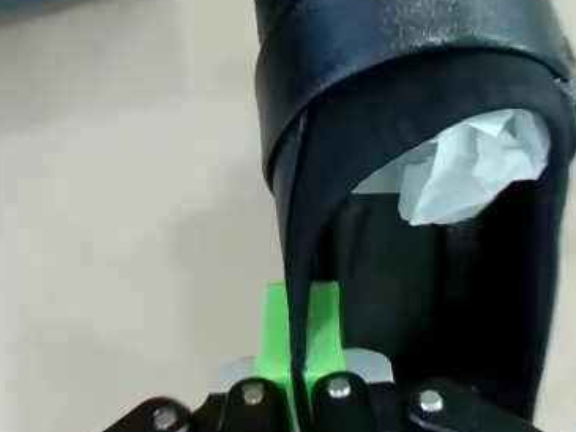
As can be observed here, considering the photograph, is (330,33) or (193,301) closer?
(330,33)

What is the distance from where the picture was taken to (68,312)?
362mm

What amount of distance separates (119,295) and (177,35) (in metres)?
0.172

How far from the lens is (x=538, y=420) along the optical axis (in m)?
0.403

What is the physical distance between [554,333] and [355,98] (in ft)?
1.207

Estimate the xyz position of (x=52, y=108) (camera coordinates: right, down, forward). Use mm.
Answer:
(-151, -67, 343)

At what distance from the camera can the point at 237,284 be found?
36.7 centimetres

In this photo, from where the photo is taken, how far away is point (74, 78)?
0.341m

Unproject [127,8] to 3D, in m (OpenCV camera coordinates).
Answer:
(-0.103, -0.130, 0.337)

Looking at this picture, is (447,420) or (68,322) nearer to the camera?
(447,420)

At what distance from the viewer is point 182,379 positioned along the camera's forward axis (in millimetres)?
375

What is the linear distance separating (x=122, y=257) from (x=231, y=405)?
273 mm

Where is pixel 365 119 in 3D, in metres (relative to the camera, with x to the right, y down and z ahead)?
(0.013, -0.016, 0.096)

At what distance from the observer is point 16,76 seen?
338mm

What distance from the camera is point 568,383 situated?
40.0cm

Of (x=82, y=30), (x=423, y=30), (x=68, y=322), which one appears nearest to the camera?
(x=423, y=30)

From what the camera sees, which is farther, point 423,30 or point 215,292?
point 215,292

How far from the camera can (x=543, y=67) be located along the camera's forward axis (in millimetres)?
91

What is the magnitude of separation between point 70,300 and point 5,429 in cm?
12.3

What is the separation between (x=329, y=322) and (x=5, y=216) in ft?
0.979

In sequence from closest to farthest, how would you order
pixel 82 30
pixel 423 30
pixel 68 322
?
pixel 423 30, pixel 82 30, pixel 68 322

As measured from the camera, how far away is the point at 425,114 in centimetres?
9.1
